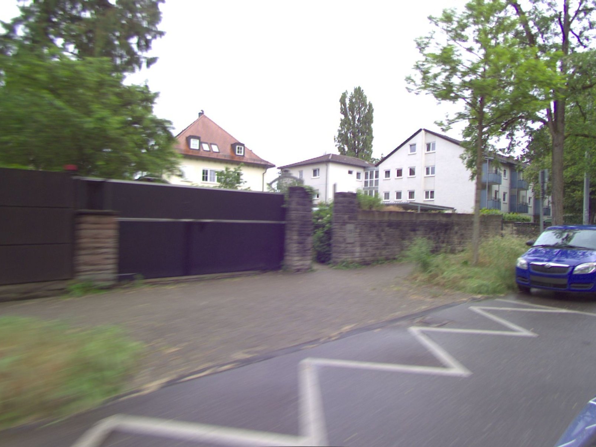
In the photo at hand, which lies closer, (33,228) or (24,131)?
(33,228)

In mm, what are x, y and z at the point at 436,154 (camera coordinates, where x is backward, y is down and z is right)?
(-43265, -7789, 16354)

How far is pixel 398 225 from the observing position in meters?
12.7

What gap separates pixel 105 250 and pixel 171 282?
5.29 ft

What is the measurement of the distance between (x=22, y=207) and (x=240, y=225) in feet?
14.5

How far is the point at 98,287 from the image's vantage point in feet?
22.8

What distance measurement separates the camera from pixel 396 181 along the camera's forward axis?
46821mm

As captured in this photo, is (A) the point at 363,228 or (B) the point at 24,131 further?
(A) the point at 363,228

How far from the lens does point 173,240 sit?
27.2ft

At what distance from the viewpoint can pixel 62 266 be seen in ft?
21.6

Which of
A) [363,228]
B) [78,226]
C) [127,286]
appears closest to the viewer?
[78,226]

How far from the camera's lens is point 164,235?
322 inches

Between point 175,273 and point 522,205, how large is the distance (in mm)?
45566

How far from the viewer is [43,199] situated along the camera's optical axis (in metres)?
6.39

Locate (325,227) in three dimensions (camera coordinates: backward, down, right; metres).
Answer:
(-13.01, 0.12, 0.97)

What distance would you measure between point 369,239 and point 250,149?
35355 mm

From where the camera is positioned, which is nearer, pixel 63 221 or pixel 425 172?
pixel 63 221

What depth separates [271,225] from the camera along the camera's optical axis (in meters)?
9.91

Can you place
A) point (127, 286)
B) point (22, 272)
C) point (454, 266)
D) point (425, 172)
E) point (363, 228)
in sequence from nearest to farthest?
point (22, 272), point (127, 286), point (454, 266), point (363, 228), point (425, 172)

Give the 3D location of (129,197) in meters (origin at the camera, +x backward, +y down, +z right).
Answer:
(-7.67, -0.51, -3.47)

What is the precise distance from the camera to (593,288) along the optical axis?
6.96 meters

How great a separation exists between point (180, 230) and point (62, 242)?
7.70ft

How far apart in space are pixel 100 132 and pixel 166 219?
7.39 feet
